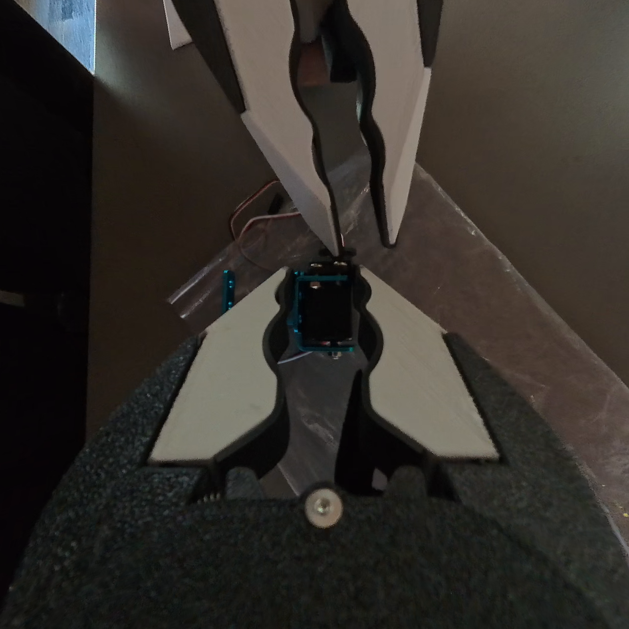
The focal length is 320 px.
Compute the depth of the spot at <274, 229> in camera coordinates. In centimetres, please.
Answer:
21.0 centimetres.
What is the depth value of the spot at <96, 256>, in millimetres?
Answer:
240 millimetres.
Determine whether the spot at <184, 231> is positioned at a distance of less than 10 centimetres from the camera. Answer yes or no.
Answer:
No.
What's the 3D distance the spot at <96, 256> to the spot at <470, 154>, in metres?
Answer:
0.264 metres.
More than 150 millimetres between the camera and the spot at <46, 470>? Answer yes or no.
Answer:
Yes.
